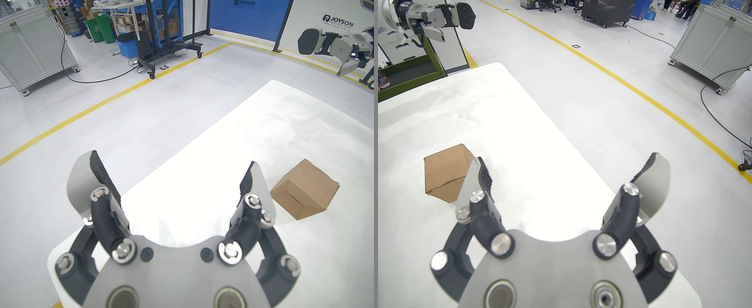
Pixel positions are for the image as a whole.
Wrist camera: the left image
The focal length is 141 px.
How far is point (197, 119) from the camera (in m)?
1.395
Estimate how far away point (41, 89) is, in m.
2.042
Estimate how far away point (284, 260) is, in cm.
6.3
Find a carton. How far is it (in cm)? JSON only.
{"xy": [305, 189], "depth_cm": 25.2}
